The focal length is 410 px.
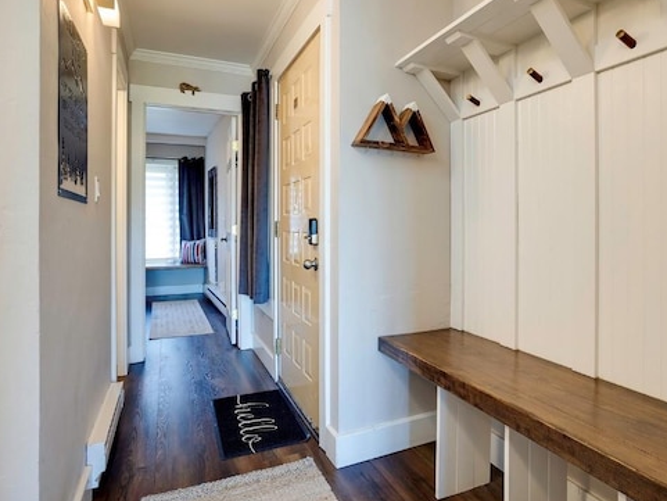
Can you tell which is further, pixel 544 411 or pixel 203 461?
pixel 203 461

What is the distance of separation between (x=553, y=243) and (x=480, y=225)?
0.42m

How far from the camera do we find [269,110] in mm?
3004

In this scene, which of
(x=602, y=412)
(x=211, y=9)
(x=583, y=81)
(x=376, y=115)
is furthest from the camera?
(x=211, y=9)

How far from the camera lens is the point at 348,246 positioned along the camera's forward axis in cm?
186

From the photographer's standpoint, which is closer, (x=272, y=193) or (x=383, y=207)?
(x=383, y=207)

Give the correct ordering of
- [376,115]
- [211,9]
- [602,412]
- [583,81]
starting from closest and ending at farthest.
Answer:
1. [602,412]
2. [583,81]
3. [376,115]
4. [211,9]

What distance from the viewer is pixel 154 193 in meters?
6.60

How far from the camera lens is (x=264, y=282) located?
305 centimetres

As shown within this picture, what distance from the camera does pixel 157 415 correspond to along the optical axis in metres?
2.49

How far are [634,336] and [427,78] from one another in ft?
4.50

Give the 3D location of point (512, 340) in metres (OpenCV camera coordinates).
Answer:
(0.77, 0.38, 1.70)

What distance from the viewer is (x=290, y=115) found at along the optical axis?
2.61m

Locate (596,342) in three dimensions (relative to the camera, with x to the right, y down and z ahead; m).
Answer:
(0.91, 0.31, 1.35)

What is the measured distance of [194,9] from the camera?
2592 millimetres

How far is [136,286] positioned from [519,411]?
3.12 meters

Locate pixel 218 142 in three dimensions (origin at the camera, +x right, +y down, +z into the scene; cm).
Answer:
(-146, -139, 527)

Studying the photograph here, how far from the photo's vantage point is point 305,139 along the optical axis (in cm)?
233

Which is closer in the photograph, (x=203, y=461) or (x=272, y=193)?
(x=203, y=461)

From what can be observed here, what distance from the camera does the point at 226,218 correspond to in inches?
184

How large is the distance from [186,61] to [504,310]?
3.13m

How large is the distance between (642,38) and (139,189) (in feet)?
11.0

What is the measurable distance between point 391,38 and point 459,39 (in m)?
0.44
